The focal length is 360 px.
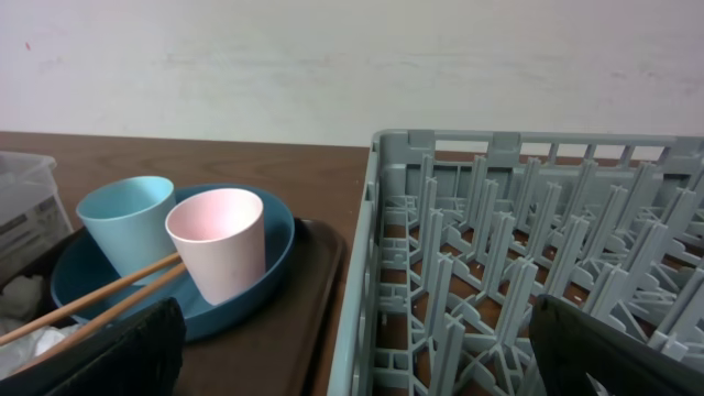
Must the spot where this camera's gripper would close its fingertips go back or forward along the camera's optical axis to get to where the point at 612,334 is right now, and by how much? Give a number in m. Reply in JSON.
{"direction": "back", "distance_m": 0.024}

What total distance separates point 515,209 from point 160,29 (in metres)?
0.58

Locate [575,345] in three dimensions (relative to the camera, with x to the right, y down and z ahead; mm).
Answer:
(50, 33, 77)

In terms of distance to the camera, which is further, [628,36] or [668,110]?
[668,110]

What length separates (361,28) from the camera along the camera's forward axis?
1.664 ft

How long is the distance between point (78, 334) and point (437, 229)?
25.9cm

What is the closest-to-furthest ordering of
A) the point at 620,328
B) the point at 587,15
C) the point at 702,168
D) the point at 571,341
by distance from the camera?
1. the point at 571,341
2. the point at 620,328
3. the point at 702,168
4. the point at 587,15

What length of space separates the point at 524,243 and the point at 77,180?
611 millimetres

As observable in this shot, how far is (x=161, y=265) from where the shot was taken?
0.30 meters

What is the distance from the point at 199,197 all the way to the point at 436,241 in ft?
0.67

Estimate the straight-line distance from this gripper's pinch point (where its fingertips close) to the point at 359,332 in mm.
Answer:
98

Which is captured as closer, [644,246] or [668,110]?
[644,246]

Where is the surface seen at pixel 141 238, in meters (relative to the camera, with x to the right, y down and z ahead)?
(-0.170, 0.034, 0.290)

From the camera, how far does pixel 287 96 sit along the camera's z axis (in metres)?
0.58

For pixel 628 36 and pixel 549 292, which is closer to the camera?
pixel 549 292

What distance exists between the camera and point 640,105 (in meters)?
0.50

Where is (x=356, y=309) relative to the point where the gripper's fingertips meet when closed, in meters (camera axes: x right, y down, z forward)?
(0.004, 0.022, 0.086)

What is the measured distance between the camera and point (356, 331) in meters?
0.17

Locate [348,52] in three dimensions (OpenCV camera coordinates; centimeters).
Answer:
(-0.1, -21.4, 52.7)

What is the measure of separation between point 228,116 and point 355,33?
0.852 ft

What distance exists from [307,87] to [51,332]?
0.44m

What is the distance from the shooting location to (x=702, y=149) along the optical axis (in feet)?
1.25

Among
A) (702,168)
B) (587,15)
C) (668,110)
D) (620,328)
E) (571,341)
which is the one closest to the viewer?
(571,341)

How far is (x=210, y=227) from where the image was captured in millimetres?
311

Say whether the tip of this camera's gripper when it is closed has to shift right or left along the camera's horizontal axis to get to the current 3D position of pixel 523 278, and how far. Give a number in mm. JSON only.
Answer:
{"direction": "right", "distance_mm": 114}

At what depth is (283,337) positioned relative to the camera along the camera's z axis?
0.28m

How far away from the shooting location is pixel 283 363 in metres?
0.26
